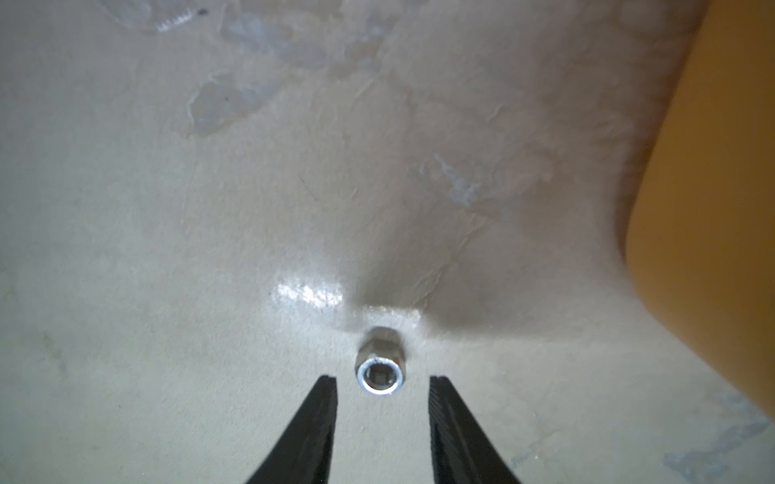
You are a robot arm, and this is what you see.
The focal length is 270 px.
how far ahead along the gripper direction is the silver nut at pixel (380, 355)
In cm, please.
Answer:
1.7 cm
